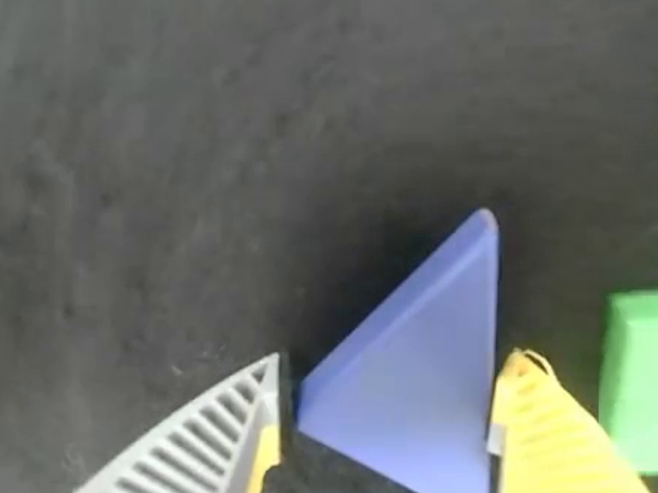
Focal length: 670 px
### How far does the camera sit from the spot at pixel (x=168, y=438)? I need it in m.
0.100 metres.

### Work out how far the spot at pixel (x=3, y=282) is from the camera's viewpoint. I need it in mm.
106 millimetres.

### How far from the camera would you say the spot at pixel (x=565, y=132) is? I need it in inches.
3.7 inches.

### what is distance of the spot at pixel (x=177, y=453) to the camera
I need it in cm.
9.7 centimetres.

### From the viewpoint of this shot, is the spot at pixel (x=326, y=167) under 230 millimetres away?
Yes.

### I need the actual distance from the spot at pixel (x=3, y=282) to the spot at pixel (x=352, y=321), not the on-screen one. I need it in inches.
2.2 inches.

